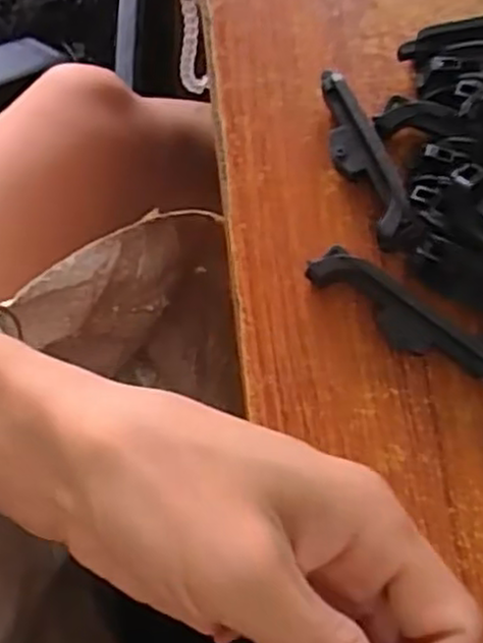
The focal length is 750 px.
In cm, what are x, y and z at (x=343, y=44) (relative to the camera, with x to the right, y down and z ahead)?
(4.2, -11.4, 31.5)

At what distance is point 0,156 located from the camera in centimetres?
42.4

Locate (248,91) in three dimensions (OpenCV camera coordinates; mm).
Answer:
(3, -93, 308)

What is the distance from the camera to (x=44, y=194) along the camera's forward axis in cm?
42.6

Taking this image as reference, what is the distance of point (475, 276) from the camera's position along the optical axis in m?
0.260

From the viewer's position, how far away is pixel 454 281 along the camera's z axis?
0.864 feet

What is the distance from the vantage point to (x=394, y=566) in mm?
173

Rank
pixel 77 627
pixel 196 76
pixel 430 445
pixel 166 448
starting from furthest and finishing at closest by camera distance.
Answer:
pixel 196 76 > pixel 77 627 > pixel 430 445 > pixel 166 448

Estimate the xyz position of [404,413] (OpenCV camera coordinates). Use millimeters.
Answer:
(57, 32, 258)

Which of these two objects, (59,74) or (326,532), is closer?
(326,532)

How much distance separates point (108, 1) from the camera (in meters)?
0.744

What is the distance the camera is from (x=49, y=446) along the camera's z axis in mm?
182

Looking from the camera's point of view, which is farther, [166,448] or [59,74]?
[59,74]

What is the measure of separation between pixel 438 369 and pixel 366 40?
0.144 meters

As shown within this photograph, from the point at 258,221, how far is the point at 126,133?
0.649 ft

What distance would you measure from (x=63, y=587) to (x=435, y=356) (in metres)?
0.262

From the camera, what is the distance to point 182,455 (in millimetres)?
169

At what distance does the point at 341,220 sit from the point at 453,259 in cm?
4.8

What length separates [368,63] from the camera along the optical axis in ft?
1.021

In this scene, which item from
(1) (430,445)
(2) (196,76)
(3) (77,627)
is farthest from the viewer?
(2) (196,76)

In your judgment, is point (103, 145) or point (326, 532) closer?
point (326, 532)

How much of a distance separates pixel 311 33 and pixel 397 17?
0.037 m

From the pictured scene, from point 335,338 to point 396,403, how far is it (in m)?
0.032
